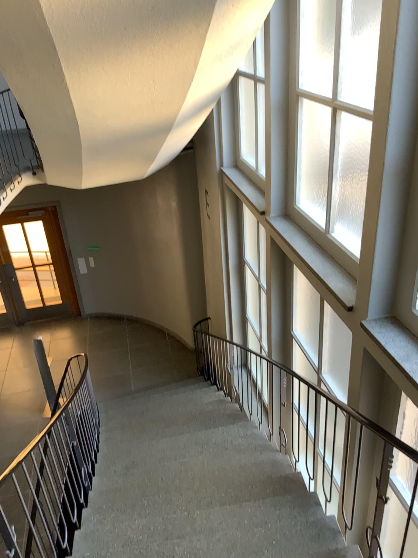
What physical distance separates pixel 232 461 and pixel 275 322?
136cm

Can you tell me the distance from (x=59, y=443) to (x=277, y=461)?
72.6 inches

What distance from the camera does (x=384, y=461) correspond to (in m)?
2.99

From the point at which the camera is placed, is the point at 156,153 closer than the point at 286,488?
No

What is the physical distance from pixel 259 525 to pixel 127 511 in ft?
3.03

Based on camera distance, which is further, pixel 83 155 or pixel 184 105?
pixel 83 155

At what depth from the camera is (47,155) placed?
452 centimetres

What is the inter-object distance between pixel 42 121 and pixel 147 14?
164 centimetres

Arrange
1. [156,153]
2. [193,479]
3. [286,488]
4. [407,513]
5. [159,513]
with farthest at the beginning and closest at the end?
[156,153]
[193,479]
[286,488]
[159,513]
[407,513]

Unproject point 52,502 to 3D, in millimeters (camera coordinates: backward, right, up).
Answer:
(-2709, -867, -1235)

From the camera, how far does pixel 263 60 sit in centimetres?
418

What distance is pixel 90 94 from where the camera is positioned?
3.05 meters

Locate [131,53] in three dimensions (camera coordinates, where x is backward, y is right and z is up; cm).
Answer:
(-261, -42, 122)

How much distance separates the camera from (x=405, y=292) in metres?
2.48

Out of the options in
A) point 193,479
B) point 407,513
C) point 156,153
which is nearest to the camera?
point 407,513

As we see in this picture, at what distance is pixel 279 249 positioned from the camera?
4.26 m

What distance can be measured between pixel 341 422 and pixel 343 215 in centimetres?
136

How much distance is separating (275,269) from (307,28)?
6.93 ft

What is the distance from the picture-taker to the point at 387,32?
2056 mm

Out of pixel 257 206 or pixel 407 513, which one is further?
pixel 257 206

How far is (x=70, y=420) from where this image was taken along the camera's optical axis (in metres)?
3.89

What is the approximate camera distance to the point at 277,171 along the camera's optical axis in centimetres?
399

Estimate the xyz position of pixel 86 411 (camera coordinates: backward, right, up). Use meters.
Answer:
(-4.31, -1.08, -1.17)
